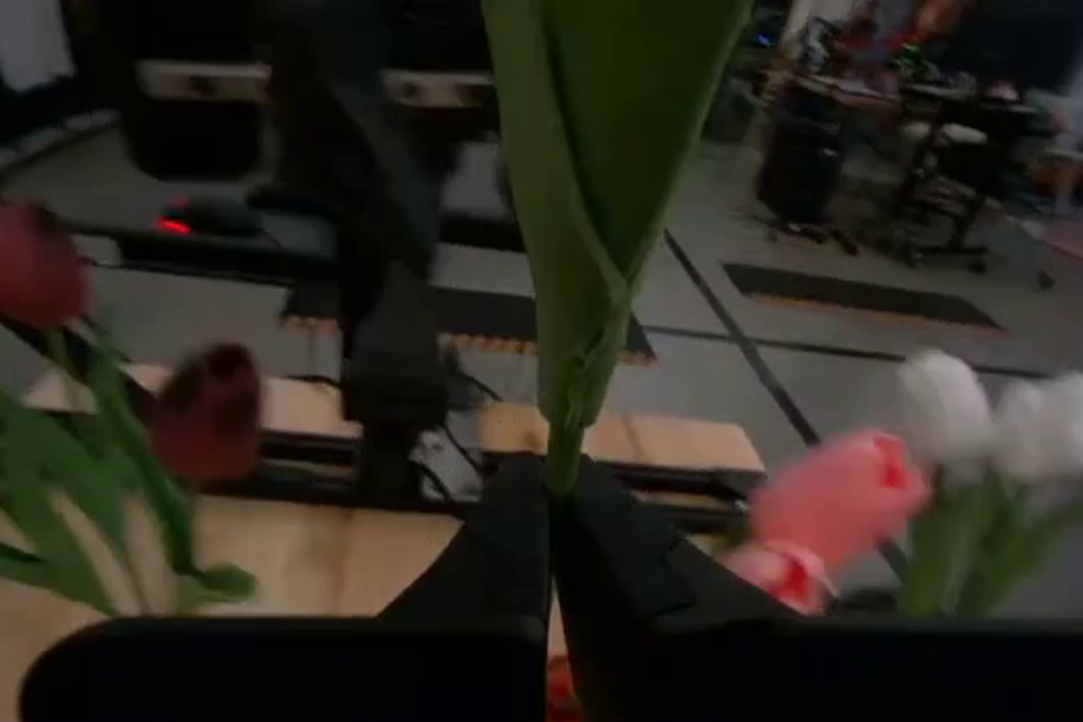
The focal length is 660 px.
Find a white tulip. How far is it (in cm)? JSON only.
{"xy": [945, 415], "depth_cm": 27.2}
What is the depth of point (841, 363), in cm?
277.3
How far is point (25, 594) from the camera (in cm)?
46.0
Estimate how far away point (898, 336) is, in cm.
305.2
